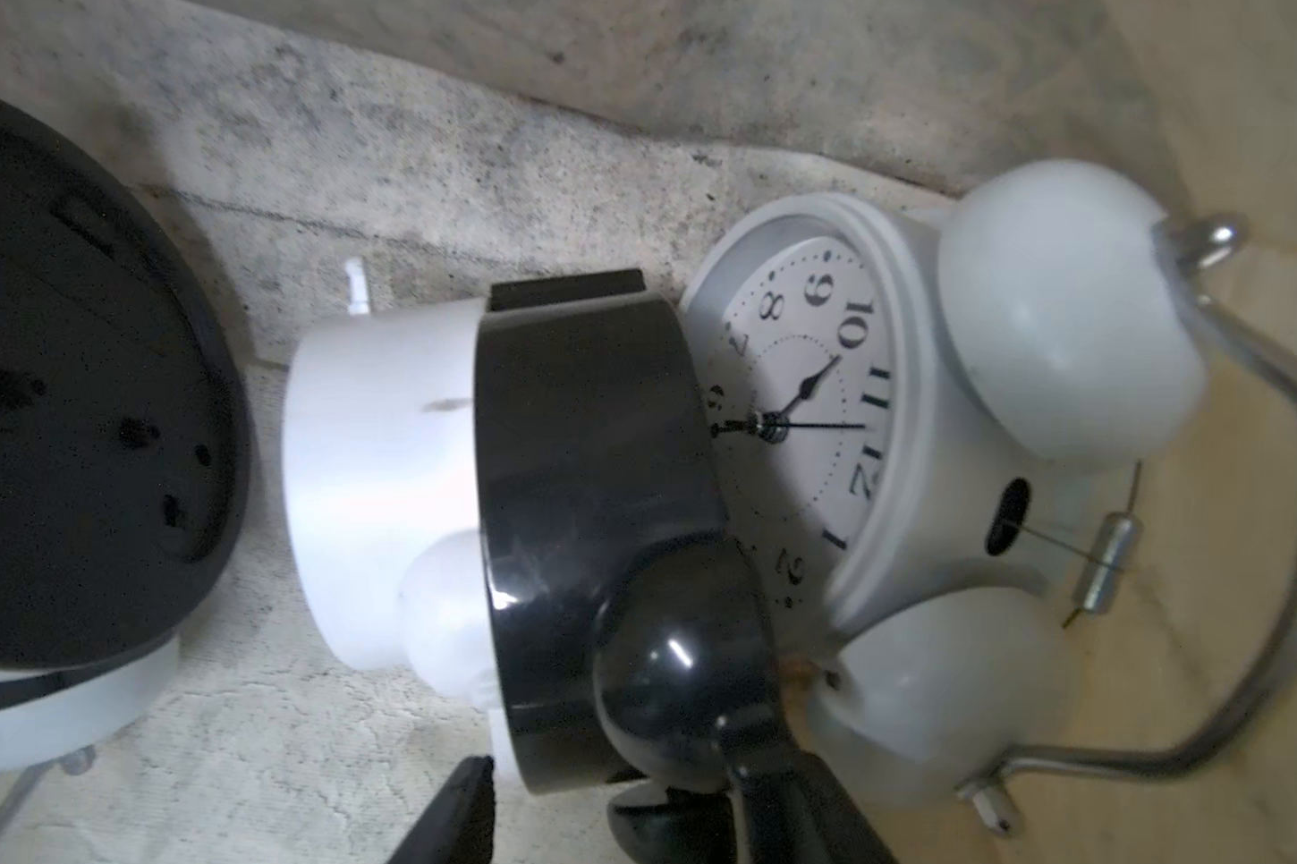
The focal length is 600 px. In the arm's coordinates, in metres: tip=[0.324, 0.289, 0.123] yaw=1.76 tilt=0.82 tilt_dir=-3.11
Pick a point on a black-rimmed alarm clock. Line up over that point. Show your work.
Black-rimmed alarm clock: pixel (578, 520)
Spot straight below the gripper: (644, 775)
Offset right in the image ~ -0.012 m
Offset up in the image ~ 0.037 m
Image right, in the arm's axes = (cos(yaw), sin(yaw)) = (cos(1.76), sin(1.76)) = (-0.188, 0.982)
Image up, in the arm's axes = (-sin(yaw), cos(yaw)) = (-0.982, -0.188)
Move = offset right * image right + offset up * image up = -0.012 * (-0.188, 0.982) + 0.037 * (-0.982, -0.188) = (-0.034, -0.019) m
New position = tip + move = (0.324, 0.289) + (-0.034, -0.019) = (0.290, 0.270) m
Length of the move = sqrt((-0.034)**2 + (-0.019)**2) = 0.039 m
Lined up before the move (within 0.02 m)? 0.039 >= 0.02, so no
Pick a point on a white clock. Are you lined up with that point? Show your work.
White clock: pixel (874, 443)
Spot straight below the gripper: (644, 775)
Offset right in the image ~ 0.043 m
Offset up in the image ~ 0.053 m
Image right, in the arm's axes = (cos(yaw), sin(yaw)) = (cos(1.76), sin(1.76)) = (-0.188, 0.982)
Image up, in the arm's axes = (-sin(yaw), cos(yaw)) = (-0.982, -0.188)
Move = offset right * image right + offset up * image up = 0.043 * (-0.188, 0.982) + 0.053 * (-0.982, -0.188) = (-0.060, 0.032) m
New position = tip + move = (0.324, 0.289) + (-0.060, 0.032) = (0.264, 0.321) m
Length of the move = sqrt((-0.060)**2 + 0.032**2) = 0.068 m
Lined up (within 0.02 m)? 0.068 >= 0.02, so no
